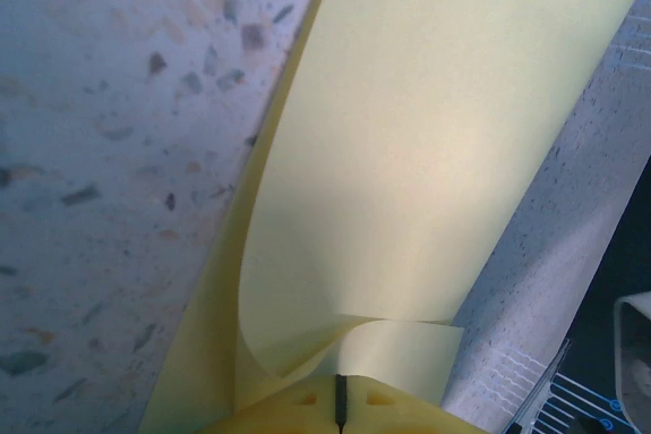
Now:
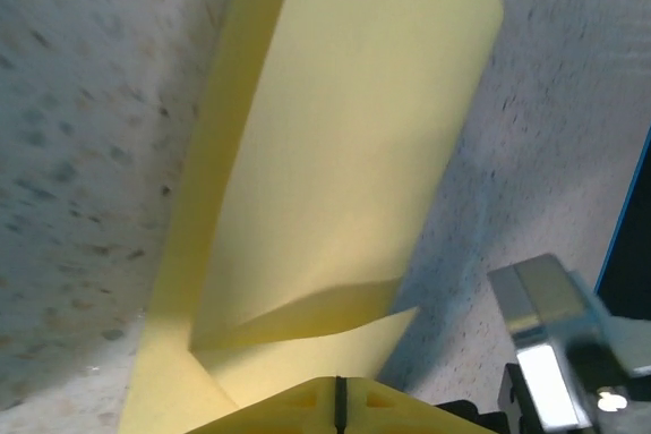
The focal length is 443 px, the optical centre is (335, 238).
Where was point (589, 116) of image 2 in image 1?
[635, 102]
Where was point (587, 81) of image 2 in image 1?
[646, 57]
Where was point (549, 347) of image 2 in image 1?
out of view
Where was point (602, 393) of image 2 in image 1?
out of view
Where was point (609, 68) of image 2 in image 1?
out of view
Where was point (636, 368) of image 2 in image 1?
out of view
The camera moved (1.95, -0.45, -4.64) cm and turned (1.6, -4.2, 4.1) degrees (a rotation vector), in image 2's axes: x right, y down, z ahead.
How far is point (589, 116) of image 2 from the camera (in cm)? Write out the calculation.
Match in image 1: (635, 102)
Lens distortion: small
Without the rotation = (635, 102) rotated by (-1.6, 4.2, -4.1) degrees = (671, 85)
Parallax in x = 671 - 589 = 82 px
Pixels from centre = 671 - 335 = 336 px
Depth = (focal length * move right - pixels from centre * move ahead) / parallax = (443 * 1.95 - 336 * (-4.64)) / 82 = (863.85 - (-1559.04)) / 82 = 2422.89 / 82 = 29.5 cm
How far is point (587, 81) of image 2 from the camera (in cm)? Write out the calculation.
Match in image 1: (646, 57)
Lens distortion: small
Without the rotation = (646, 57) rotated by (-1.6, 4.2, -4.1) degrees = (679, 38)
Parallax in x = 679 - 587 = 92 px
Pixels from centre = 679 - 335 = 344 px
Depth = (focal length * move right - pixels from centre * move ahead) / parallax = (443 * 1.95 - 344 * (-4.64)) / 92 = (863.85 - (-1596.16)) / 92 = 2460.01 / 92 = 26.7 cm
